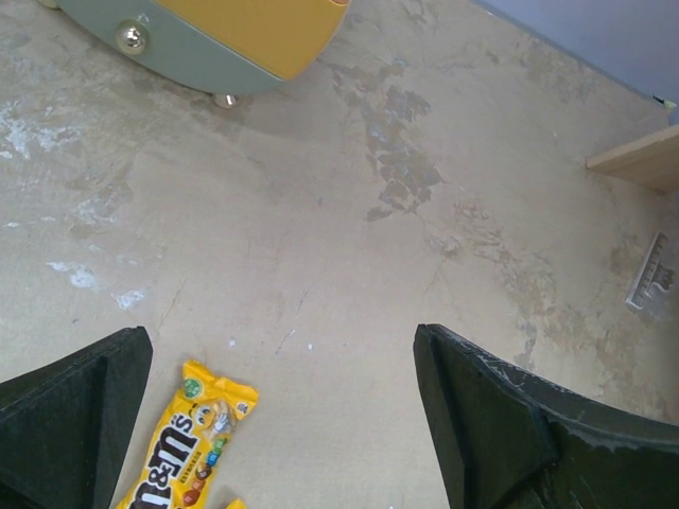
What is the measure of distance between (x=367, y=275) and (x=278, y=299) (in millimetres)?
97

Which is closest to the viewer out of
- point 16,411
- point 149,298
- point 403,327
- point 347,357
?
point 16,411

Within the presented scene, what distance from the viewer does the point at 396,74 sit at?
517 mm

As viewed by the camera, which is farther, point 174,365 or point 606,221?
point 606,221

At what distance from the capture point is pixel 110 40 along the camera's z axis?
0.336m

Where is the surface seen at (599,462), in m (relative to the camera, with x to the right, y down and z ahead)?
(0.034, 0.027, 0.061)

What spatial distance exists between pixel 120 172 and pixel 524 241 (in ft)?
1.489

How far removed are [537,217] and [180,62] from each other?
0.454 meters

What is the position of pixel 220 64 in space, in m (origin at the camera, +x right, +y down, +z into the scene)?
(-0.089, -0.141, 0.331)

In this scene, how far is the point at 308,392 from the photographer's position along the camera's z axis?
392mm

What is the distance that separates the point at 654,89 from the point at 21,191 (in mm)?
929

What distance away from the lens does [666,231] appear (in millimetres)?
716

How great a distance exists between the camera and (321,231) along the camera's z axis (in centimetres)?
43.0

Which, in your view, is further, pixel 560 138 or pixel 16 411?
pixel 560 138

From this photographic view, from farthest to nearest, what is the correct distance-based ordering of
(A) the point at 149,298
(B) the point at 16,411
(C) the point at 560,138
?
(C) the point at 560,138, (A) the point at 149,298, (B) the point at 16,411

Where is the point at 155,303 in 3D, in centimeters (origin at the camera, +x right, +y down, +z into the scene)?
(-14.3, 3.8, 34.4)

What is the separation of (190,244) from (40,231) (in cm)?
10.8

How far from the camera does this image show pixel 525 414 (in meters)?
0.081

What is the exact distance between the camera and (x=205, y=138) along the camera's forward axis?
0.390 meters

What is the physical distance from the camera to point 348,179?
457 millimetres

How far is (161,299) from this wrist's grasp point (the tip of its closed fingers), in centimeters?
23.4

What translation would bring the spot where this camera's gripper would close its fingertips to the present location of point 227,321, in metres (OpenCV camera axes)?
(-0.074, 0.029, 0.222)

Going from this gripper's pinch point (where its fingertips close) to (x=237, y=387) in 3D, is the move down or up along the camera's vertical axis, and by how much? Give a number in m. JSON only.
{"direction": "down", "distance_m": 0.077}

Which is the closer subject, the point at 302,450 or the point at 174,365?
the point at 174,365

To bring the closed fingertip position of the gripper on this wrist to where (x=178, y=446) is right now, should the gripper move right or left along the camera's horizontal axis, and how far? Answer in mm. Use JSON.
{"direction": "left", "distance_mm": 97}

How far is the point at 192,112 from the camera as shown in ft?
1.276

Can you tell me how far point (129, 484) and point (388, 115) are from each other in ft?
1.372
